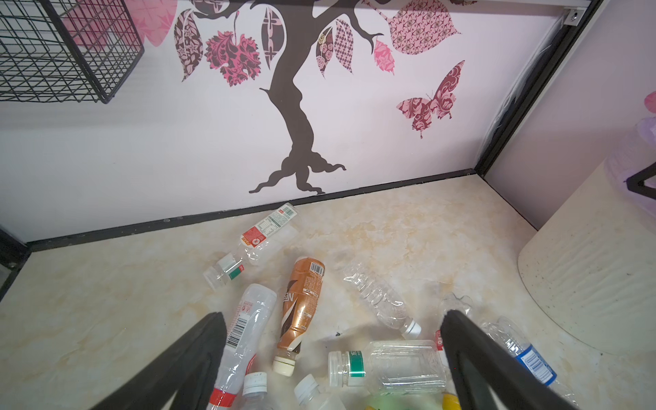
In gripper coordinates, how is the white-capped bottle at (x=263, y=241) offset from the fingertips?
left 4.9 inches, down 7.1 inches, forward 11.5 inches
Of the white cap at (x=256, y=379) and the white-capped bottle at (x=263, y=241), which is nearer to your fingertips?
the white cap
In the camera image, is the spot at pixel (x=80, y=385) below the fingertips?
yes
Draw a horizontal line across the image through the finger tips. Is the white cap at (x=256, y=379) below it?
yes
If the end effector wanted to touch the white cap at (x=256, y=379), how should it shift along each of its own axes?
left 3.9 inches, down 10.1 inches, forward 4.4 inches
